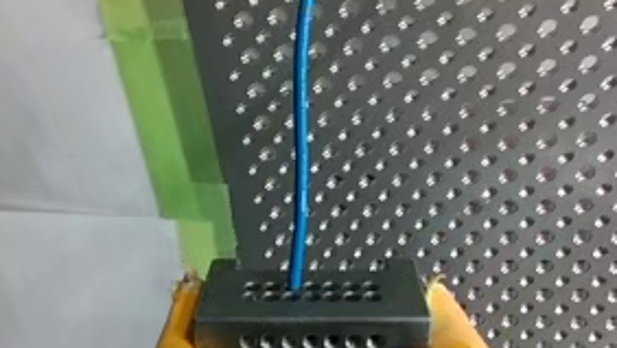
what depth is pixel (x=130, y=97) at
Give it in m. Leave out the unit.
0.409
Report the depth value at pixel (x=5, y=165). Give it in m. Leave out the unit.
0.459
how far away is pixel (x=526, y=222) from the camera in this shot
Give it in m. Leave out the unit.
0.389
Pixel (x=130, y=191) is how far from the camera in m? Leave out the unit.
0.439
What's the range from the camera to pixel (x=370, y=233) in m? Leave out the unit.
0.412
